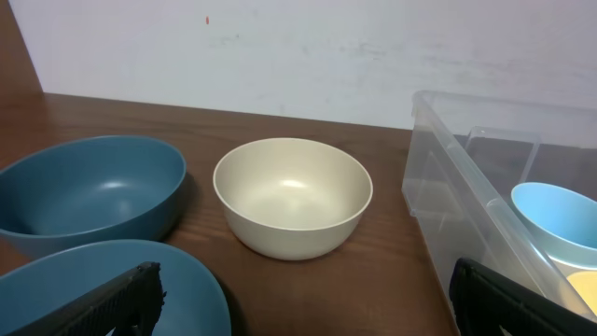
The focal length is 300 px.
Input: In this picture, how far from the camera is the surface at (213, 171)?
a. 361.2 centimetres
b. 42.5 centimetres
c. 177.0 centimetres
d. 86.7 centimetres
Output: b.
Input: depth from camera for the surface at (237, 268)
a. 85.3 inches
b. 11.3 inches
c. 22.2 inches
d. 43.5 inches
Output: b.
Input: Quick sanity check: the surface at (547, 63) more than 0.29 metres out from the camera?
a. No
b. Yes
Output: b.
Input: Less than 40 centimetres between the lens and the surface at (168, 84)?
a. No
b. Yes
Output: a.
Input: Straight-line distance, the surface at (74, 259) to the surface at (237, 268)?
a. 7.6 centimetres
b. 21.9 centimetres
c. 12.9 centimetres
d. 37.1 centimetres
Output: c.
